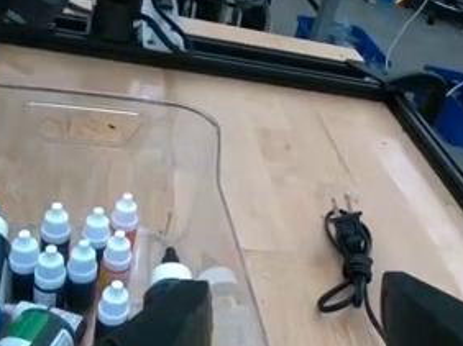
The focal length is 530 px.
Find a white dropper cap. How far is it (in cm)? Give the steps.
Pixel: (82, 269)
Endpoints: (82, 240), (82, 282)
Size in pixels = 282 - 240 = 42 px
Real size ≈ 2.6 cm
Depth = focal length * real size / size in pixels = 530 * 2.6 / 42 = 32.8 cm
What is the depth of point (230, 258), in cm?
40.0
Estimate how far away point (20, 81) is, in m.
0.524
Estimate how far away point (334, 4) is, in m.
2.572
